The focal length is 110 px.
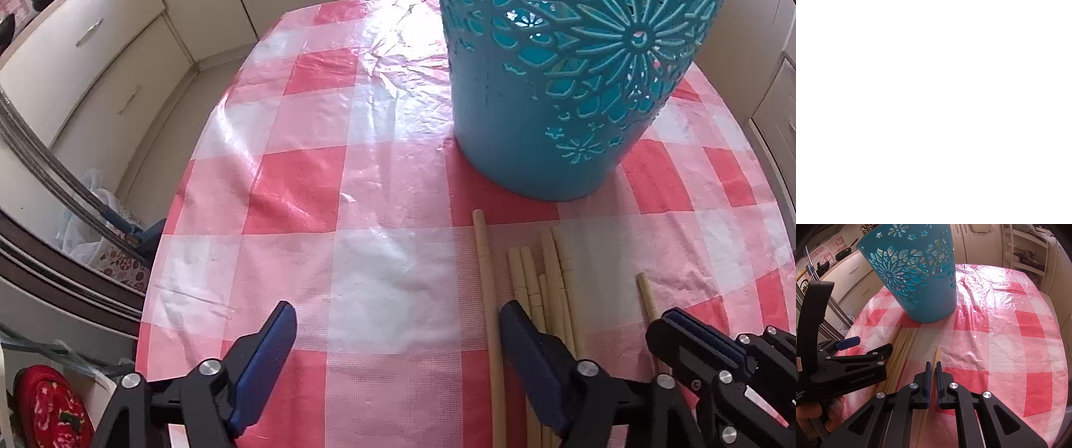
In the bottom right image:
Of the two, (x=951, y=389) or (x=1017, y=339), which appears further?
(x=1017, y=339)

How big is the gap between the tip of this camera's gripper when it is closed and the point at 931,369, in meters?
0.005

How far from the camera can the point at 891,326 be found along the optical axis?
19.6cm

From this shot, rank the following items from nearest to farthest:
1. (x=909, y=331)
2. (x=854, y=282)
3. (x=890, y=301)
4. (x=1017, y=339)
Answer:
(x=1017, y=339)
(x=909, y=331)
(x=890, y=301)
(x=854, y=282)

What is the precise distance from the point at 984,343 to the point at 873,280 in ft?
4.816

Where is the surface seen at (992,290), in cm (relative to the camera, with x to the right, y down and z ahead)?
(12.6, -10.4, 18.3)

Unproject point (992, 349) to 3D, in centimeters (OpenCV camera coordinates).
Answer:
(7.6, 1.3, 12.3)

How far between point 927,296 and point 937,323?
52mm

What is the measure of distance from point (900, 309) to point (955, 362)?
6.52 inches

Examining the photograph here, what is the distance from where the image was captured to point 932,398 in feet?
0.358

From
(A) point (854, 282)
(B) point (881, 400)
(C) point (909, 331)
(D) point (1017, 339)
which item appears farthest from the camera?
(A) point (854, 282)

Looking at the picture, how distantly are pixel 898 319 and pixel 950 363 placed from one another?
0.444 ft

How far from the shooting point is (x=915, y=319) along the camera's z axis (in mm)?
177

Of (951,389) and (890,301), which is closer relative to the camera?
(951,389)

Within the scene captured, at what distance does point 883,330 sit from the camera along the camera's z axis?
196 millimetres

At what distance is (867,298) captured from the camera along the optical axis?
105.1cm

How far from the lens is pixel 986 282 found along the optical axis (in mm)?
203

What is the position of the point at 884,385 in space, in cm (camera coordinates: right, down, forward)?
(-7.0, 6.6, 13.0)

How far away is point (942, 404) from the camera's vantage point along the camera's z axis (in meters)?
0.067

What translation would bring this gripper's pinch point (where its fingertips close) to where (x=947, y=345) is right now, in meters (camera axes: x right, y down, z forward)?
(0.017, -0.029, 0.015)

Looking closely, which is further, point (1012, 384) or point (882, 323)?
point (882, 323)

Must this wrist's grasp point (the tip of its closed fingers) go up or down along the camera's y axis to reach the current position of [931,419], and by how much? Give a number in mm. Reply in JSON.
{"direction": "down", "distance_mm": 54}

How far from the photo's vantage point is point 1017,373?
9.6 cm

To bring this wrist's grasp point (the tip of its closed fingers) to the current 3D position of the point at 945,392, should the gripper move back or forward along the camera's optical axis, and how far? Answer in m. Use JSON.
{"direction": "back", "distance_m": 0.052}

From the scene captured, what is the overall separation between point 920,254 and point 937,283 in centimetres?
4.5

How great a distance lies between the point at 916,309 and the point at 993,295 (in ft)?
0.504

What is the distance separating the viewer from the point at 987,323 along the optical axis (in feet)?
0.481
